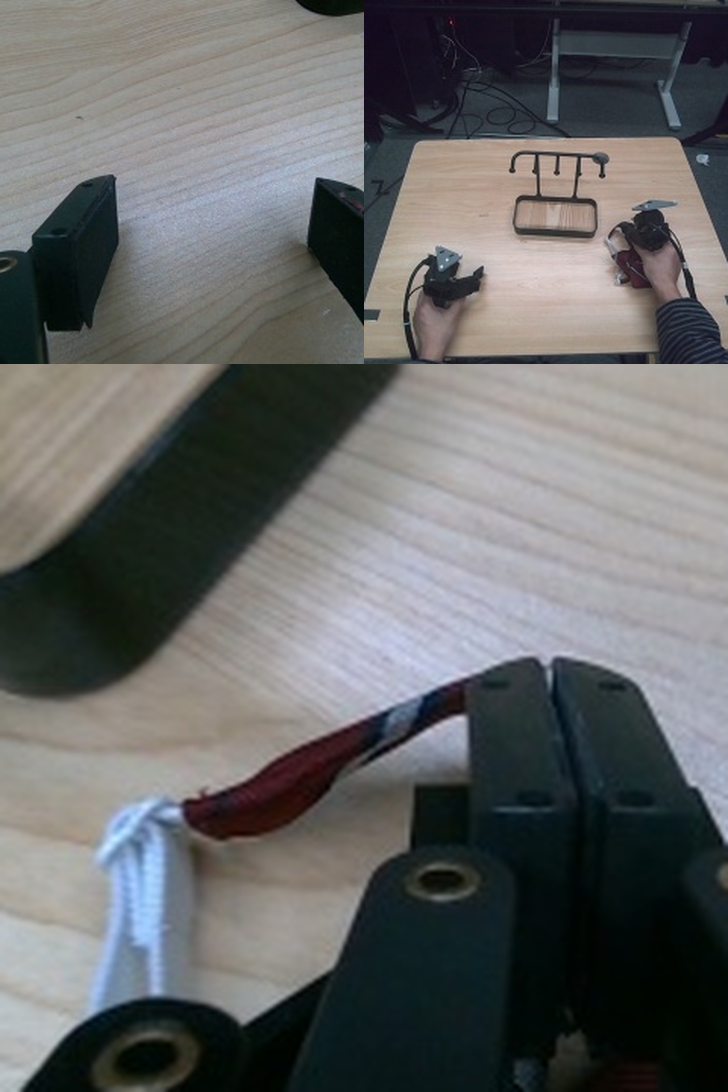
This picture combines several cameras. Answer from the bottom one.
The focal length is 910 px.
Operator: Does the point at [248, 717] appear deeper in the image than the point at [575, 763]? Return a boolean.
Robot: True
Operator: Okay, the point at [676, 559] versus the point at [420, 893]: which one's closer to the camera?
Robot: The point at [420, 893].
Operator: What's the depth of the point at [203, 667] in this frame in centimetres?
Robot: 13.8 centimetres.
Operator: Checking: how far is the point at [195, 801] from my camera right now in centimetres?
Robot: 12.6 centimetres.
